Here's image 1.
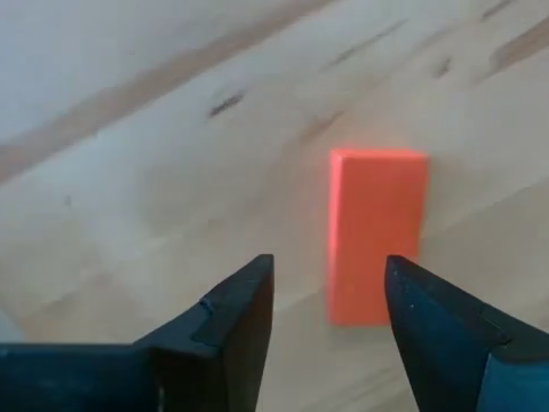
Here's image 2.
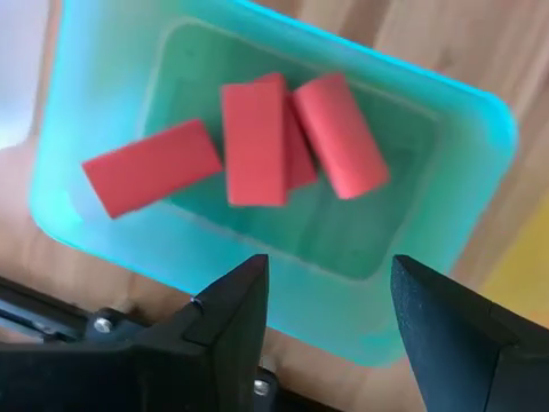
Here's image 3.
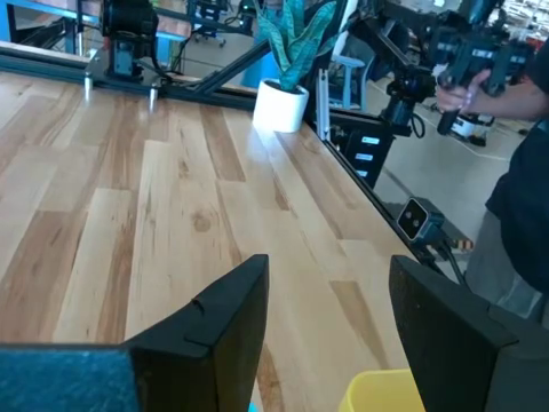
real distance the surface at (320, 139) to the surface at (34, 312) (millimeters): 568
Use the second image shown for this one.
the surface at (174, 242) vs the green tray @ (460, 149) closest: green tray @ (460, 149)
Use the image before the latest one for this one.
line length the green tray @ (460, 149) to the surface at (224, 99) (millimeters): 122
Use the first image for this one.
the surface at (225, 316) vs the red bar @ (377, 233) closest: surface at (225, 316)
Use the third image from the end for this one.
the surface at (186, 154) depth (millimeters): 129
